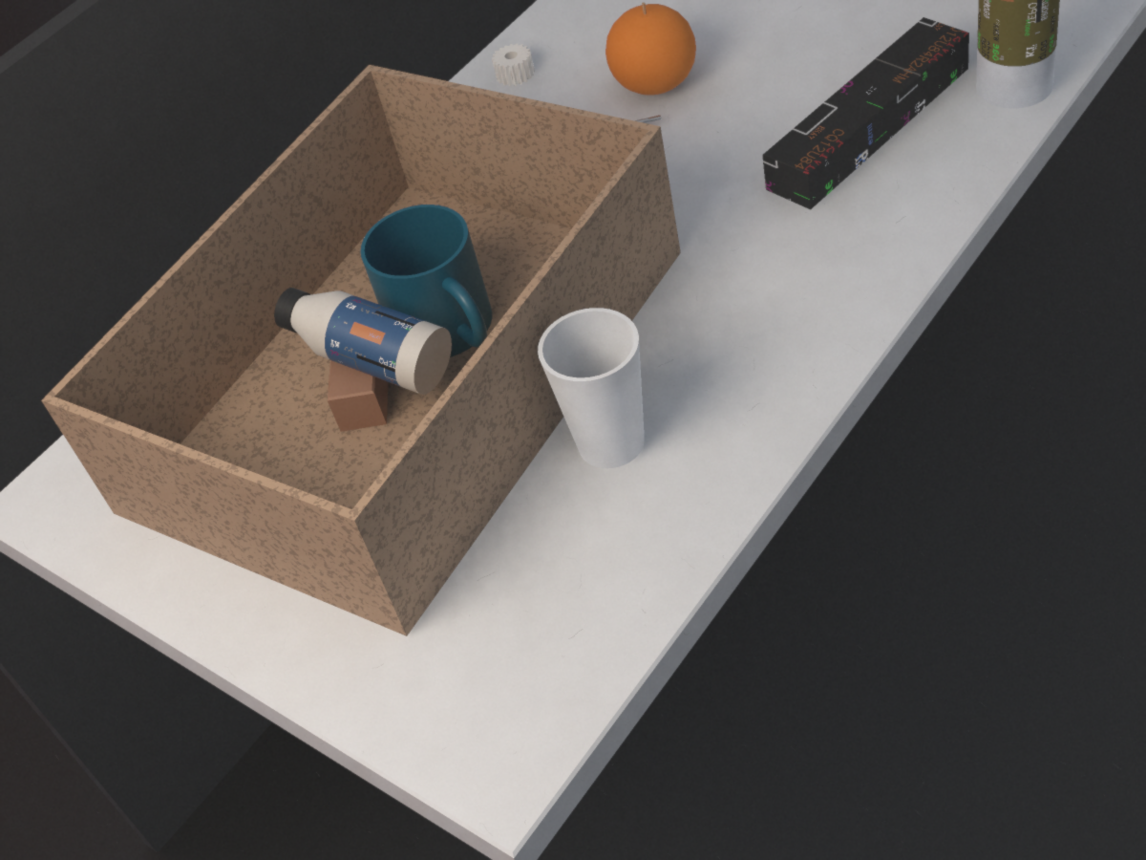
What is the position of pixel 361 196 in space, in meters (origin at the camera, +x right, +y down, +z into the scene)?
(-0.170, -0.187, 1.213)

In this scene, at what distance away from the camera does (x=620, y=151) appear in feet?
3.608

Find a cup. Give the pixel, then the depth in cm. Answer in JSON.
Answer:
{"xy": [602, 398], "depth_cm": 96.4}

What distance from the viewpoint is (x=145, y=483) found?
3.286ft

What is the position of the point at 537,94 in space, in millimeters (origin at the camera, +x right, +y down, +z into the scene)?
(-31, -294, 1326)

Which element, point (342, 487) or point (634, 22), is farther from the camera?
point (634, 22)

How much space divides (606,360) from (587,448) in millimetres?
60

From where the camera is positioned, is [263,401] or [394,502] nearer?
[394,502]

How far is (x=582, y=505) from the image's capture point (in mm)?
1008

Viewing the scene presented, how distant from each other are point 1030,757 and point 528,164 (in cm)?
87.5

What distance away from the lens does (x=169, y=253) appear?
1413mm

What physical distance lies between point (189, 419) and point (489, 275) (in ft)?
0.825

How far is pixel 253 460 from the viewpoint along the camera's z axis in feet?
3.559

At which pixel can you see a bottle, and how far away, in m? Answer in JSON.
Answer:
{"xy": [368, 337], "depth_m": 1.037}

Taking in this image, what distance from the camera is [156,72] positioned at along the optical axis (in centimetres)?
132.7

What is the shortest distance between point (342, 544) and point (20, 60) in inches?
22.26

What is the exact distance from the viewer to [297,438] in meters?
1.092

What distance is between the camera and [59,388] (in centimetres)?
99.5

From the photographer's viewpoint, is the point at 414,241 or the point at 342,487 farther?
the point at 414,241
